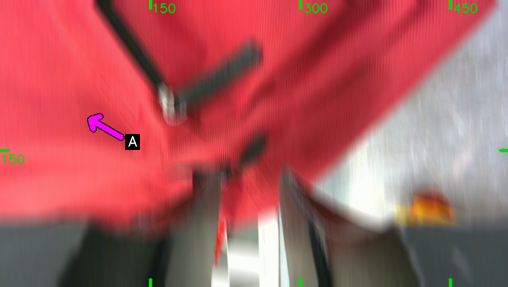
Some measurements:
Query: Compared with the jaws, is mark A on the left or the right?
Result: Left.
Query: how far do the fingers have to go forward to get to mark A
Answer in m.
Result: 0.038 m.
